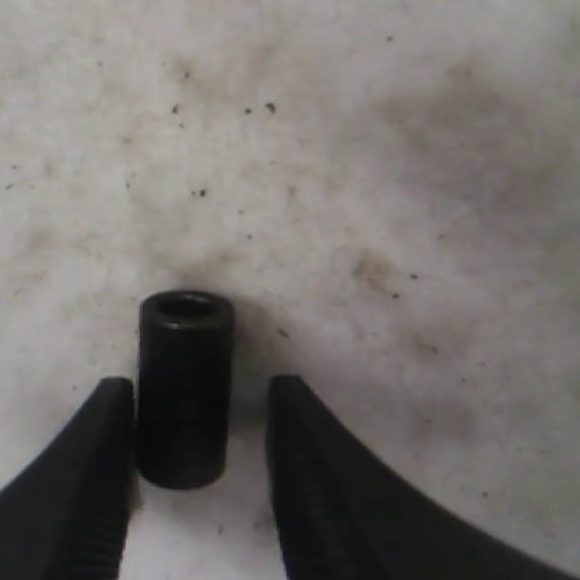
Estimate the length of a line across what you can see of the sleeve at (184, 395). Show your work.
Actual span ≈ 3.7 cm
Edge pixels: (181, 490), (188, 290)
Span in pixels = √((188 - 181)² + (490 - 290)²) = 200 px
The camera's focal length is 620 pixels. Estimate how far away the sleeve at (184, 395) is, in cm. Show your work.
Depth = focal length × actual span / span in pixels = 620 × 3.7 / 200 = 11.5 cm
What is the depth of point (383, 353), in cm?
12.0
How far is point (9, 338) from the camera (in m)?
0.132
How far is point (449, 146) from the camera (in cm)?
10.8
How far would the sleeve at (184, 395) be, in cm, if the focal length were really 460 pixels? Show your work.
Depth = focal length × actual span / span in pixels = 460 × 3.7 / 200 = 8.5 cm
